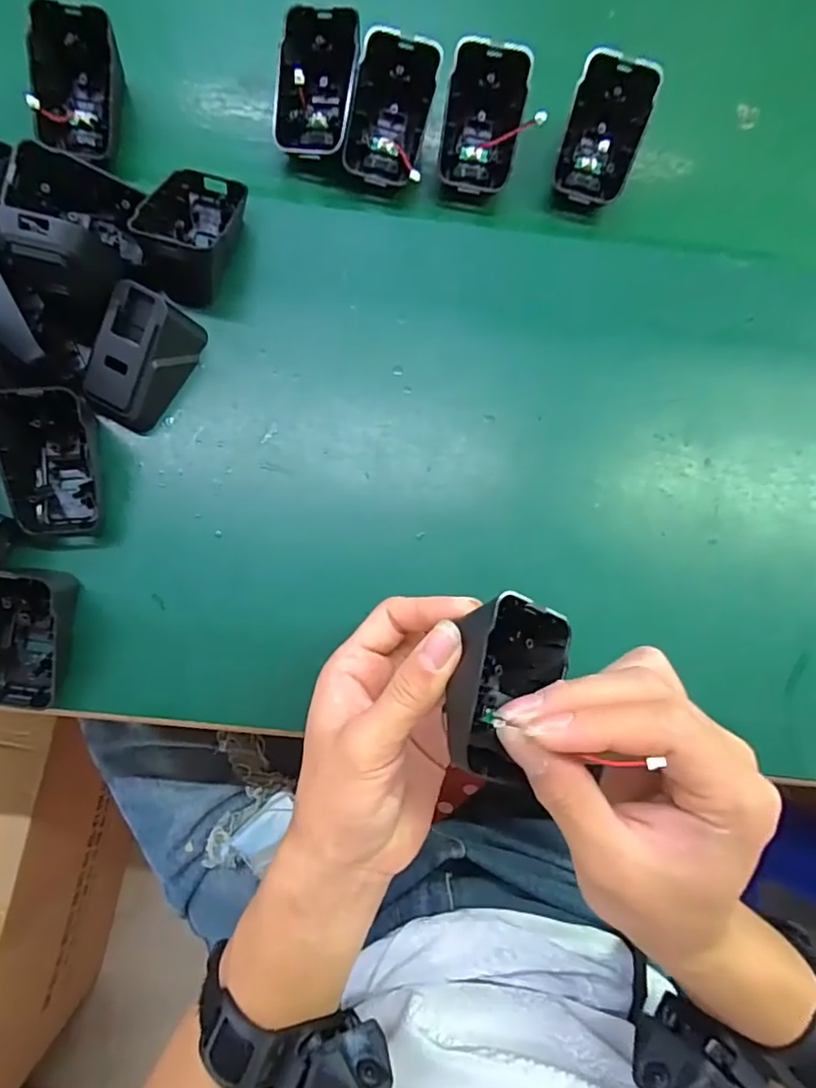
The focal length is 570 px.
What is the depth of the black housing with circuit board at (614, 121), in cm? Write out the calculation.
Opposite edges: (624, 55), (572, 211)
Real size ~ 9.5 cm
Apparent size = sqrt((624 - 572)**2 + (211 - 55)**2) = 164 px
Depth = focal length * real size / apparent size = 570 * 9.5 / 164 = 33.0 cm
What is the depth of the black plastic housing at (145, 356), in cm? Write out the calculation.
Opposite edges: (170, 300), (106, 417)
Real size ~ 6.8 cm
Apparent size = sqrt((170 - 106)**2 + (417 - 300)**2) = 133 px
Depth = focal length * real size / apparent size = 570 * 6.8 / 133 = 29.1 cm
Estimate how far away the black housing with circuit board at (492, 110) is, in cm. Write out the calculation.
Opposite edges: (506, 44), (481, 201)
Real size ~ 9.1 cm
Apparent size = sqrt((506 - 481)**2 + (201 - 44)**2) = 159 px
Depth = focal length * real size / apparent size = 570 * 9.1 / 159 = 32.6 cm
